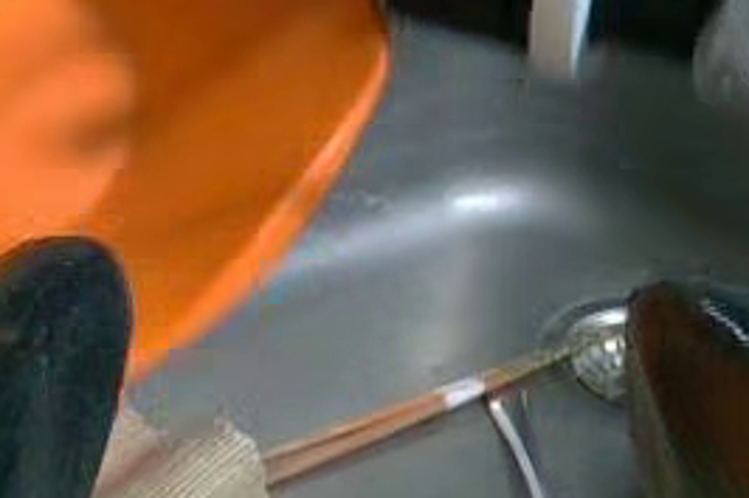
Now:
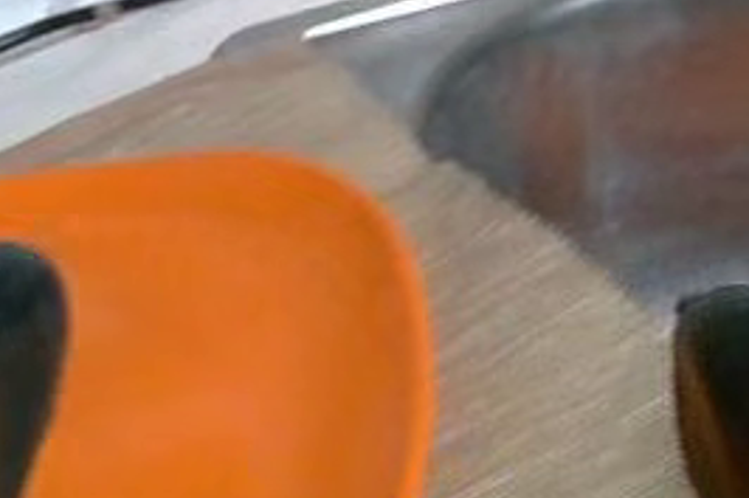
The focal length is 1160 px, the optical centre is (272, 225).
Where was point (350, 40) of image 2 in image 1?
out of view
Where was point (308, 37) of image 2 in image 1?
out of view
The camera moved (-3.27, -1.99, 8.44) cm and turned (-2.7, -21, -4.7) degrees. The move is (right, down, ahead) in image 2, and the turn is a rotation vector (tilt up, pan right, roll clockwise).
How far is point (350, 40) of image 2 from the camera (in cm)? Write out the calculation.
Same point in image 1: out of view, so can't triangulate
Depth ≈ 40.9 cm
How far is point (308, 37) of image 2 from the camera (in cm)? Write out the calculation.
Same point in image 1: out of view, so can't triangulate
Depth ≈ 41.4 cm
